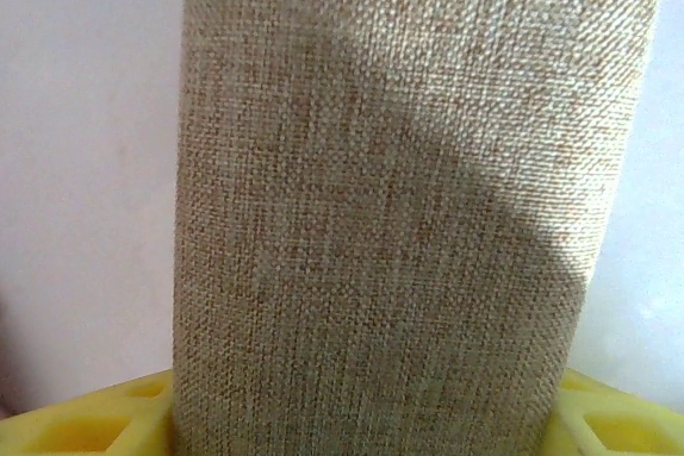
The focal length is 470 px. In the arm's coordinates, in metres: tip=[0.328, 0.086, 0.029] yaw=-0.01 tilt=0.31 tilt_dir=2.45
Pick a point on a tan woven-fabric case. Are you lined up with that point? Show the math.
Tan woven-fabric case: pixel (396, 199)
Going straight down, the gripper lands at: (352, 389)
Error right in the image ~ 0.011 m
Error up in the image ~ 0.044 m
Image right, in the arm's axes = (cos(yaw), sin(yaw)) = (cos(-0.01), sin(-0.01)) = (1.000, -0.010)
Image up, in the arm's axes = (-sin(yaw), cos(yaw)) = (0.010, 1.000)
Move = error right * image right + error up * image up = 0.011 * (1.000, -0.010) + 0.044 * (0.010, 1.000) = (0.011, 0.044) m
New position = tip + move = (0.328, 0.086) + (0.011, 0.044) = (0.339, 0.130) m
Length of the move = sqrt(0.011**2 + 0.044**2) = 0.045 m
Lined up (within 0.02 m)? 0.045 >= 0.02, so no
